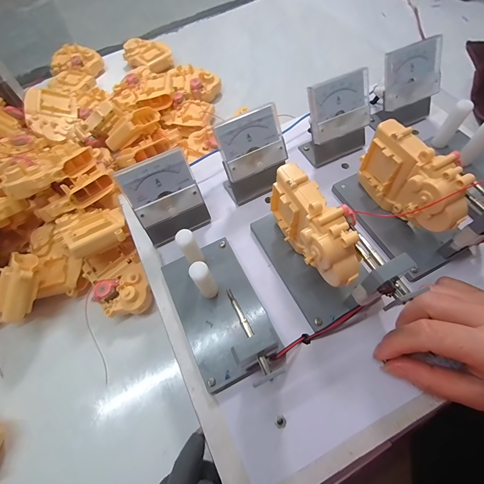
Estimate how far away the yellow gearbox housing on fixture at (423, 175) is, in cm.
24.4
